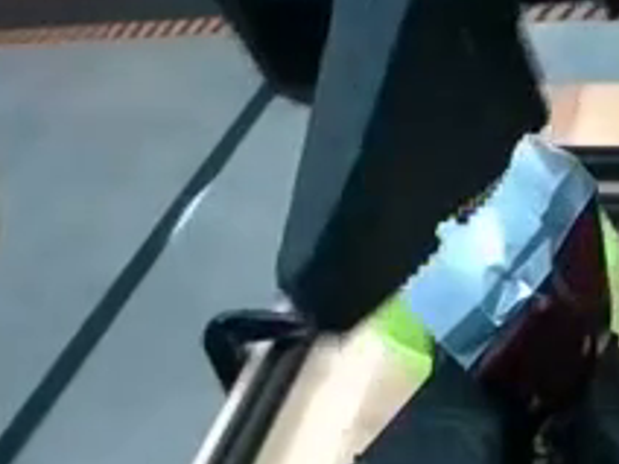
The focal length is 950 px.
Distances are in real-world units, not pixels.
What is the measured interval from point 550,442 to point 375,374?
55.0cm

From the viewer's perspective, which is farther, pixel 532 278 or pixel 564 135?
pixel 564 135

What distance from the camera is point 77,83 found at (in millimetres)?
3093

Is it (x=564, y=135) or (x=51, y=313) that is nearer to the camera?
(x=564, y=135)

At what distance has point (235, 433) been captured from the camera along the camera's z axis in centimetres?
62.4

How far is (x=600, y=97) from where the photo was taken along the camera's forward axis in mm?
787

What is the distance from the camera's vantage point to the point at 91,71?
3114 millimetres

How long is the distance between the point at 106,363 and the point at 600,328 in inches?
79.40

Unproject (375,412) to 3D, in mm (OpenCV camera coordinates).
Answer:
(44, 117, 616)

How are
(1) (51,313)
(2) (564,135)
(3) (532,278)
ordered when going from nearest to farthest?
(3) (532,278) → (2) (564,135) → (1) (51,313)

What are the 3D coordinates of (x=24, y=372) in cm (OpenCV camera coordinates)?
(-59.4, 29.7, 211.9)

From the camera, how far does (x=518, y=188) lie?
0.099 meters

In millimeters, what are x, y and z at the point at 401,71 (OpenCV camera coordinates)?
(12, -20, 116)

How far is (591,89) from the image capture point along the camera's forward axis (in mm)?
798

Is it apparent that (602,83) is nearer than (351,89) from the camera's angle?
No

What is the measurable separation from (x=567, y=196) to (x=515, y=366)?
19 millimetres

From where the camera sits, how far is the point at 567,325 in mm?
95

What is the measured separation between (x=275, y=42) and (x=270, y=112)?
242.4cm

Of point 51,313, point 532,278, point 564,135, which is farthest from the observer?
point 51,313

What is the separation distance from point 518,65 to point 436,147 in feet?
0.111

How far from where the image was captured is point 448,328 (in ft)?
0.308

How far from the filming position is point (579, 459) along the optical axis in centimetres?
8.6

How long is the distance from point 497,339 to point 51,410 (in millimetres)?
2007
